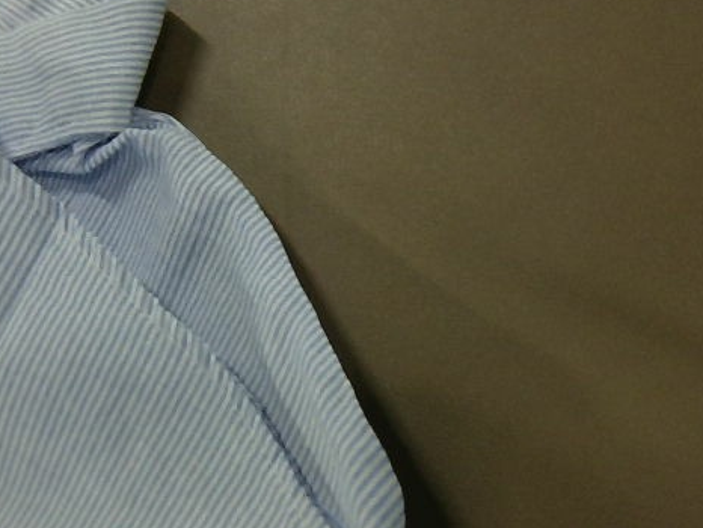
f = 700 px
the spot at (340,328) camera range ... 7.8 inches
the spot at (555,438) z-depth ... 7.1 inches
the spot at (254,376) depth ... 7.7 inches
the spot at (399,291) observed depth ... 7.7 inches
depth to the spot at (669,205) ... 7.2 inches
